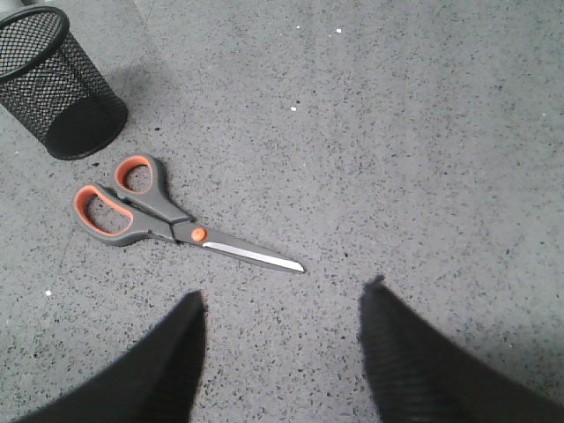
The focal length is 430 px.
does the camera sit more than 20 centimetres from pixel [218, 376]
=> yep
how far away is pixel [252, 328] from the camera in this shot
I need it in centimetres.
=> 26.3 centimetres
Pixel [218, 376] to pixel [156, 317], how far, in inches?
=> 2.4 inches
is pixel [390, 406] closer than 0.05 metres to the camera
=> nope
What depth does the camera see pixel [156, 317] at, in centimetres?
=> 28.3 centimetres
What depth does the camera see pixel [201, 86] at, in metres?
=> 0.408 metres
